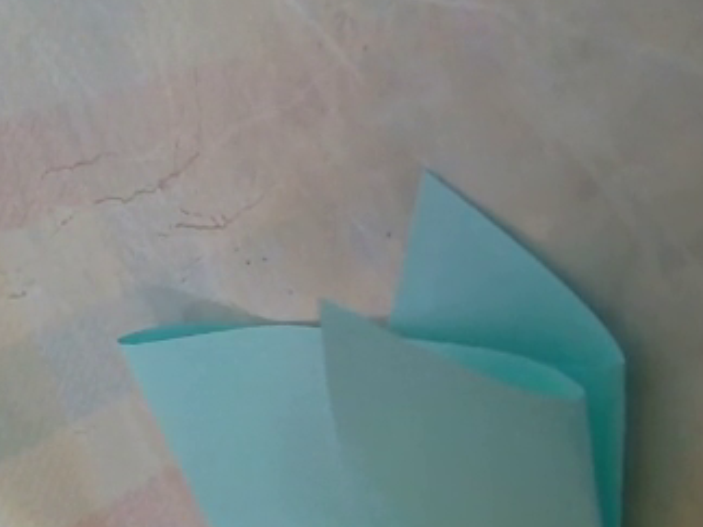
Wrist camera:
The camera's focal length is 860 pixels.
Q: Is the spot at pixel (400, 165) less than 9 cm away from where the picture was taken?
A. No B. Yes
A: B. Yes
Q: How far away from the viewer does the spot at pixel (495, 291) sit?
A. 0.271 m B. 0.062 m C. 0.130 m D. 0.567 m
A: B. 0.062 m
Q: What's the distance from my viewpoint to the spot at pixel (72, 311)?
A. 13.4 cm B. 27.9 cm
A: A. 13.4 cm
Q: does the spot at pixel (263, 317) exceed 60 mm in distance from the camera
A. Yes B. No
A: A. Yes
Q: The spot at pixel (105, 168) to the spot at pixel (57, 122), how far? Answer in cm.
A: 1.0 cm
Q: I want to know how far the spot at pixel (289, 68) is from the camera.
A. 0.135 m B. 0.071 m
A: B. 0.071 m
